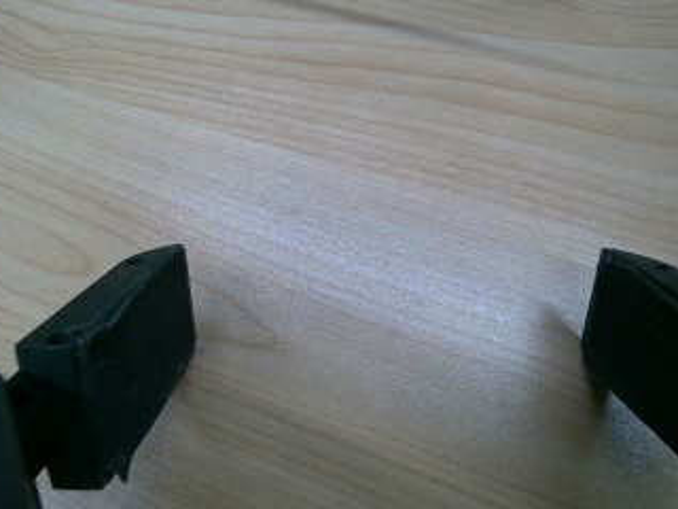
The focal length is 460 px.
<question>I want to know how far the surface at (543, 22) is from the camera. Use meters. A rough figure will do. Just the number.</question>
<answer>0.14</answer>
<question>I want to know how far the surface at (162, 463) is from the camera. Use meters. A rough figure will do. Just the number.</question>
<answer>0.09</answer>
<question>I want to know how far the surface at (297, 181) is from the camera. Use meters. A rough figure will do. Just the number.</question>
<answer>0.12</answer>
<question>I want to know how far the surface at (346, 310) is from the camera. Use meters. A rough figure will do. Just the number.</question>
<answer>0.10</answer>
<question>I want to know how far the surface at (587, 134) is from the camera. Use meters. A rough figure will do. Just the number.</question>
<answer>0.13</answer>
<question>I want to know how far the surface at (195, 227) is from the camera. Use meters. A rough figure will do. Just the number.</question>
<answer>0.11</answer>
<question>What's the depth to the surface at (435, 336), in meters? A rough figure will do. Just the number.</question>
<answer>0.10</answer>
<question>Report the point-to-point distance between the surface at (543, 22) and the surface at (162, 463). Use meters. A rough figure will do. Just the number.</question>
<answer>0.16</answer>
